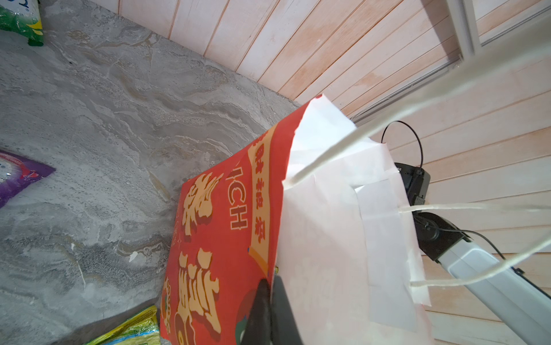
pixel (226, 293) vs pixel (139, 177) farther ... pixel (139, 177)
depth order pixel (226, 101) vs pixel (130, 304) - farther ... pixel (226, 101)
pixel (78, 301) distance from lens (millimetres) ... 217
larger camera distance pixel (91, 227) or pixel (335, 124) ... pixel (91, 227)
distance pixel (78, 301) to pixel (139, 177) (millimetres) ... 150
